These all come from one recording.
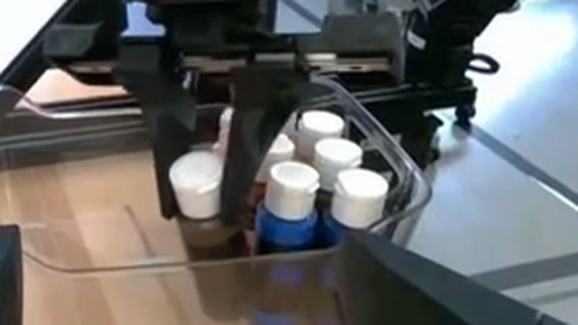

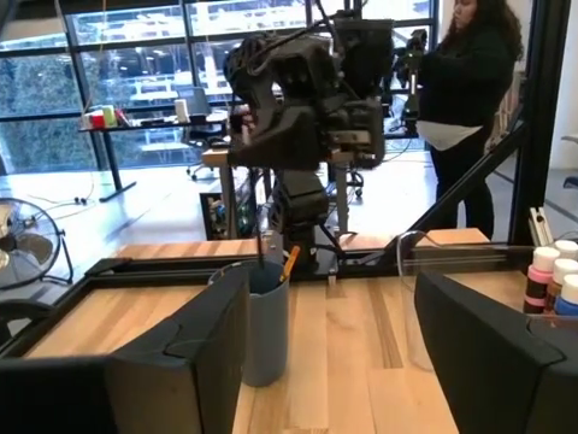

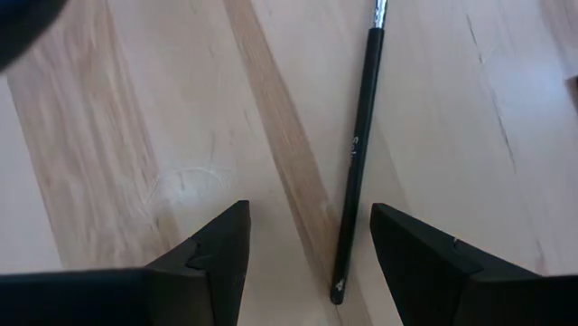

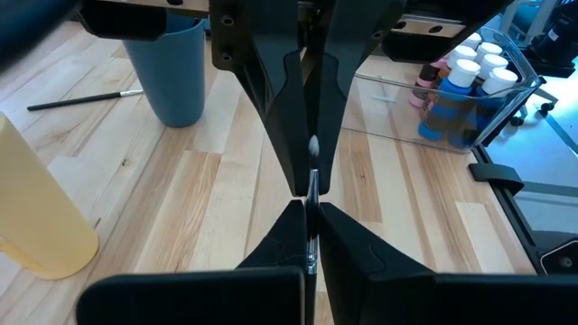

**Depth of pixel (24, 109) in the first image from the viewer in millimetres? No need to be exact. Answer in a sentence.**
The distance between the lens and pixel (24, 109) in the first image is 480 millimetres.

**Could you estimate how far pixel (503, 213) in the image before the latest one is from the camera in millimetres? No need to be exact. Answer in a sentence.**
Measured from the camera, pixel (503, 213) in the image before the latest one is 113 millimetres away.

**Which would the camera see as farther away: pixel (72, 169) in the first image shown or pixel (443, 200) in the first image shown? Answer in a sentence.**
Comparing how far pixel (72, 169) in the first image shown and pixel (443, 200) in the first image shown are from the camera, the farther is pixel (443, 200) in the first image shown.

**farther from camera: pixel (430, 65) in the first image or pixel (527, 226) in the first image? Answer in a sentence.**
Of the two, pixel (430, 65) in the first image and pixel (527, 226) in the first image, the farther is pixel (527, 226) in the first image.

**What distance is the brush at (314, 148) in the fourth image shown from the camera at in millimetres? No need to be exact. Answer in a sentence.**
The depth of the brush at (314, 148) in the fourth image shown is 106 millimetres.

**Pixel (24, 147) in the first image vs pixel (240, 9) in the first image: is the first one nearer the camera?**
No.

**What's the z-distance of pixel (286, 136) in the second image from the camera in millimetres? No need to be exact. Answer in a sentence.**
The range from the camera to pixel (286, 136) in the second image is 344 millimetres.

